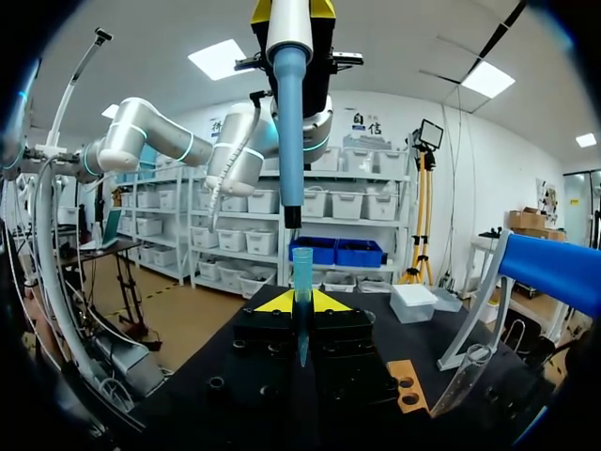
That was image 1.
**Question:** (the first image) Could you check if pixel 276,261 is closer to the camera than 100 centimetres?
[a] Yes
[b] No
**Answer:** b

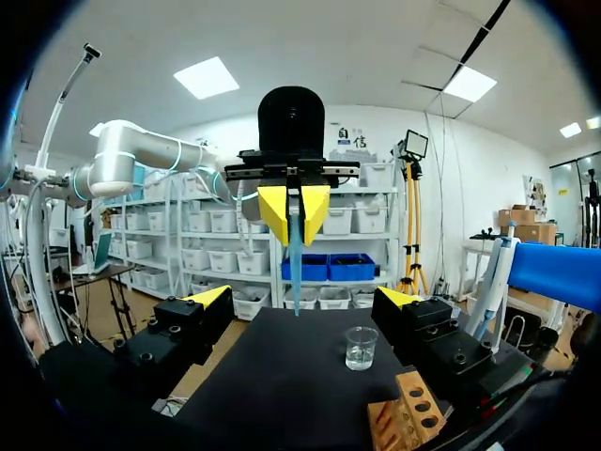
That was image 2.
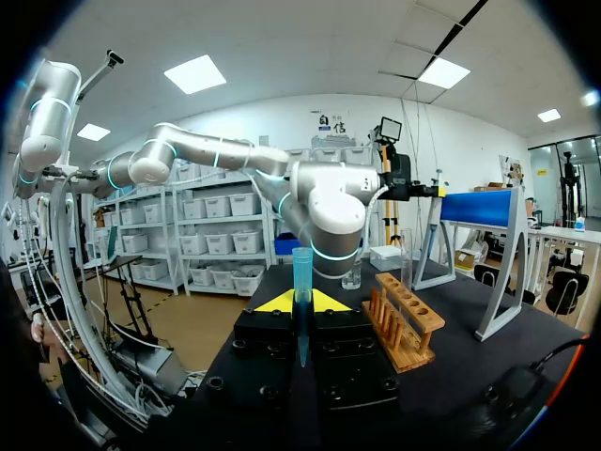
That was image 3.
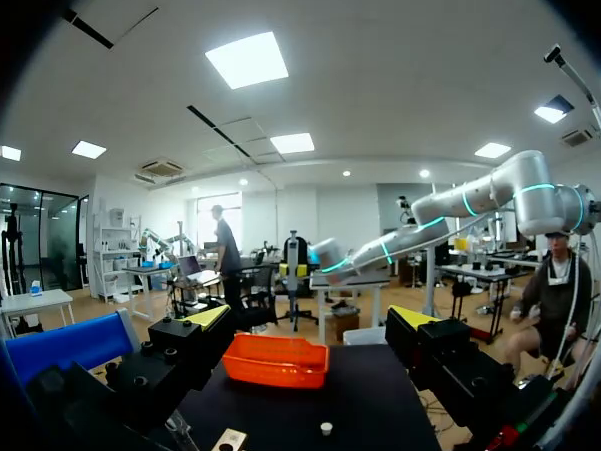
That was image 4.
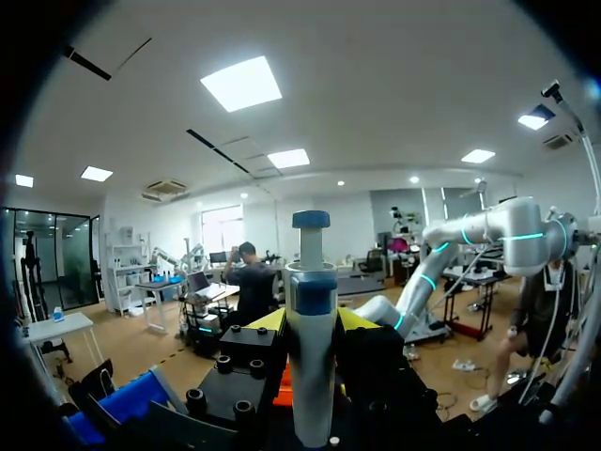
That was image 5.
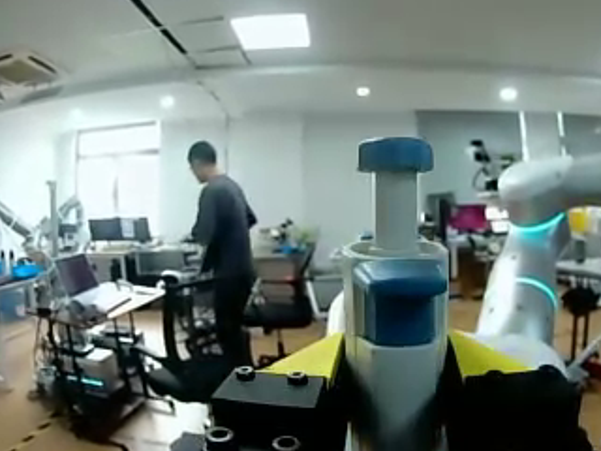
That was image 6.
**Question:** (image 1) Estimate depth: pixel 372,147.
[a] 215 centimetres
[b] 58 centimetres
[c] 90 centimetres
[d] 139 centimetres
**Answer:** a

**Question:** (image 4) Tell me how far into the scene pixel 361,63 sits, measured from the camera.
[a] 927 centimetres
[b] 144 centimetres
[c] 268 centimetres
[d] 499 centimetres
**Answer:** b

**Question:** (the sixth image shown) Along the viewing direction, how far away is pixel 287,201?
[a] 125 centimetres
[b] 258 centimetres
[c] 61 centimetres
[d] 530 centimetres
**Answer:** d

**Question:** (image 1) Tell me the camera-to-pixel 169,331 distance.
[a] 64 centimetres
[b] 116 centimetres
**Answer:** b

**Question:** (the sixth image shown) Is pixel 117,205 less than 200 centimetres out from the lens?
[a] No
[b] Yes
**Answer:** a

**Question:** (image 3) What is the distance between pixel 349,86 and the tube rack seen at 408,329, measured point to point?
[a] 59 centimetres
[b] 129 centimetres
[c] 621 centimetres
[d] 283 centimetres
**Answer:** d

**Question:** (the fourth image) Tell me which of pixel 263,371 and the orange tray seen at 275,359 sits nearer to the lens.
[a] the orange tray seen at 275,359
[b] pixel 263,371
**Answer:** b

